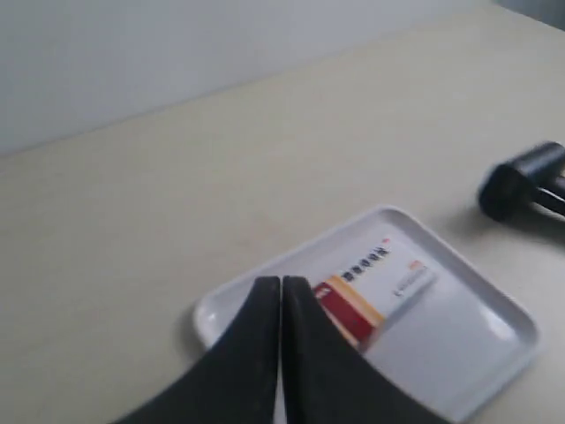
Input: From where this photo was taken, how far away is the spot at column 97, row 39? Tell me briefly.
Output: The distance from the camera to the spot at column 97, row 39 is 19 inches.
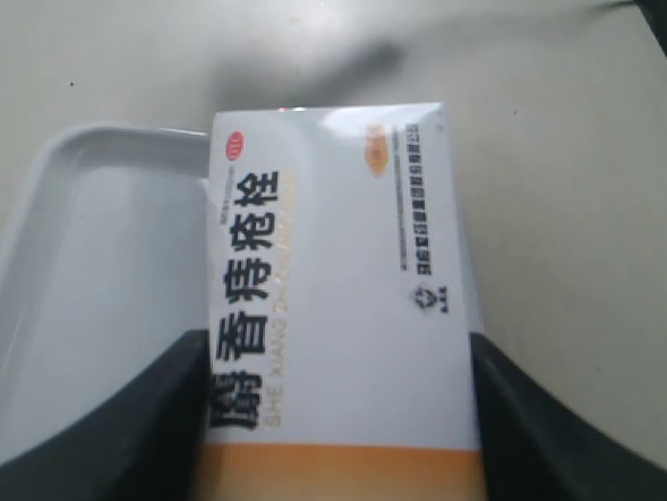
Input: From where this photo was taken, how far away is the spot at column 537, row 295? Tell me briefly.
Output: The distance from the camera to the spot at column 537, row 295 is 10 inches.
